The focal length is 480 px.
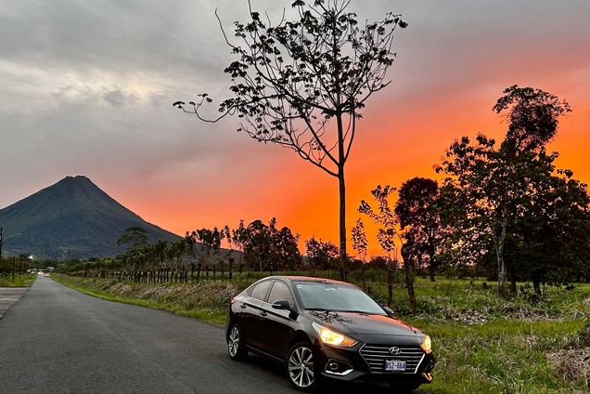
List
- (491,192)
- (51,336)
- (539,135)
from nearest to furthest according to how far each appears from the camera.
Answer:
1. (51,336)
2. (491,192)
3. (539,135)

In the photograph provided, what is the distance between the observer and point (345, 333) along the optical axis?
21.7 feet

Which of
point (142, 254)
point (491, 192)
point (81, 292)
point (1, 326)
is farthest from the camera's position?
point (142, 254)

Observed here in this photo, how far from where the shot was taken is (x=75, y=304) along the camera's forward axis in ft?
89.8

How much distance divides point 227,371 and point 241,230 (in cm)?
4306

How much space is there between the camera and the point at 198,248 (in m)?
60.5

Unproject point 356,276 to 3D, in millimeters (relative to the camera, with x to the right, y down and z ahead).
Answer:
(4386, 5669, 34683)

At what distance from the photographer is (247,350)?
887 cm

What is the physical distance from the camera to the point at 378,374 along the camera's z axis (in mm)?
6479

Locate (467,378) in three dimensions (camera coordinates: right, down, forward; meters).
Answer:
(2.78, 2.94, 7.99)

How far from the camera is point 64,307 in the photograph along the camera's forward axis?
2473 centimetres

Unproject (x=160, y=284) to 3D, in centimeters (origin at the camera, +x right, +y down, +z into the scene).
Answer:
(-1137, 742, 4023)

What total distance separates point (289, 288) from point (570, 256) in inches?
1046

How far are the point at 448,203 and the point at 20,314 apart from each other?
78.6 feet

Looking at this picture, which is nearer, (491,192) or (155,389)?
(155,389)

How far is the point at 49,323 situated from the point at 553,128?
35809 mm

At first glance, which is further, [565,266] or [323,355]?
[565,266]

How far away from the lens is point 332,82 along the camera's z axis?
17.5 meters

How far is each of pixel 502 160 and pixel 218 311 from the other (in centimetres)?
1885

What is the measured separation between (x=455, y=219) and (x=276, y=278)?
22.5 meters

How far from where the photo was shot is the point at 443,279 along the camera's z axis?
64.7 metres

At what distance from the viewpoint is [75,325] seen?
15.1 metres

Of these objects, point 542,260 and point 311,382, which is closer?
point 311,382
